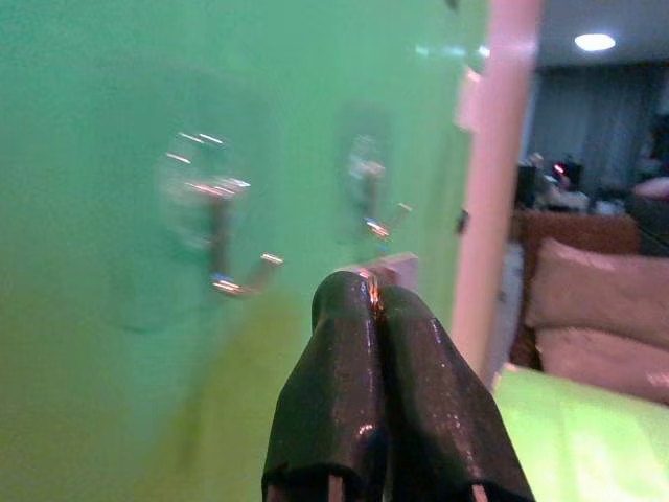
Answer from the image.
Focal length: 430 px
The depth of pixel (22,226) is 0.08 m.
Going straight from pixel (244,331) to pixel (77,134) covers 0.07 m.
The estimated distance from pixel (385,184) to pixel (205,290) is 0.12 m.
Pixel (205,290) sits 0.12 m from the camera.
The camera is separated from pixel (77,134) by 0.08 m.
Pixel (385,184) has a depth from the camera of 0.21 m.
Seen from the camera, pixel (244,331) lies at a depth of 0.13 m.
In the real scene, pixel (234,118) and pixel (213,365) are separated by 0.07 m, point to point.
